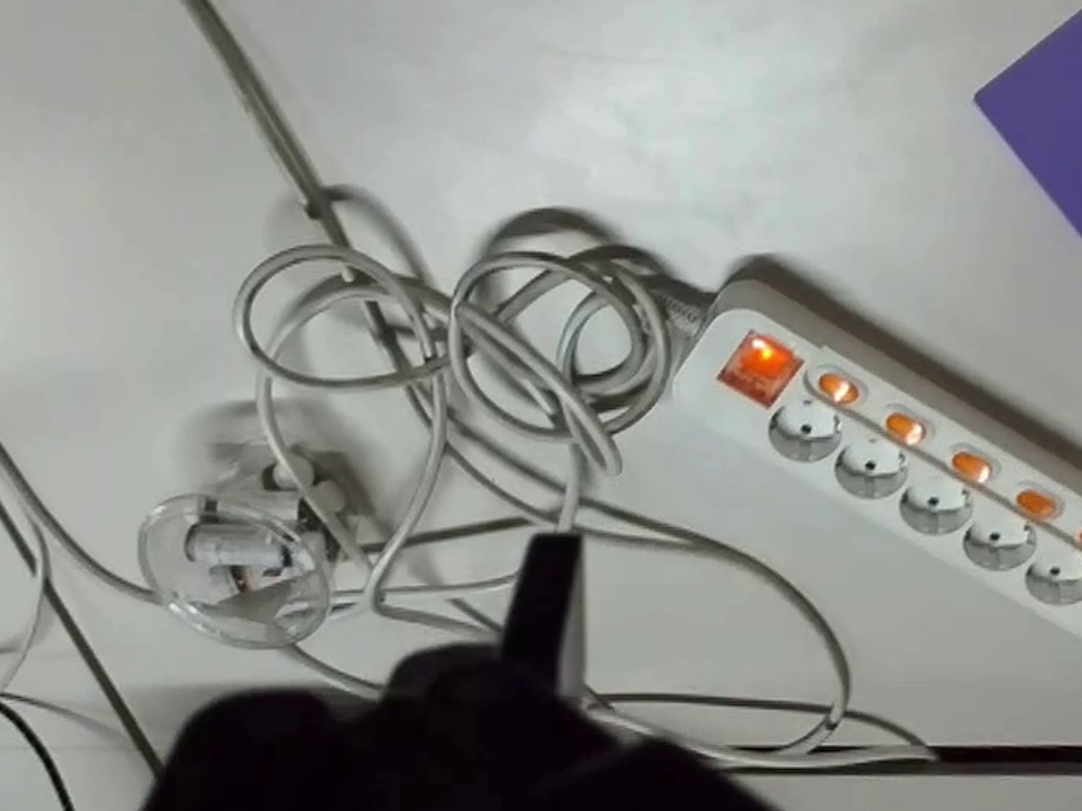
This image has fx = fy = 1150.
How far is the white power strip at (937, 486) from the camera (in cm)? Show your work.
Actual span ≈ 8.4 cm
Edges: (906, 540), (981, 412)
Span in the image = sqrt((981 - 906)^2 + (540 - 412)^2) = 148 px
Distance from the camera = focal length * actual span / span in the image = 1150 * 8.4 / 148 = 65.3 cm
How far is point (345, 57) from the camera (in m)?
0.57
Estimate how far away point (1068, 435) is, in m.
0.63
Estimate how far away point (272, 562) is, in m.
0.72
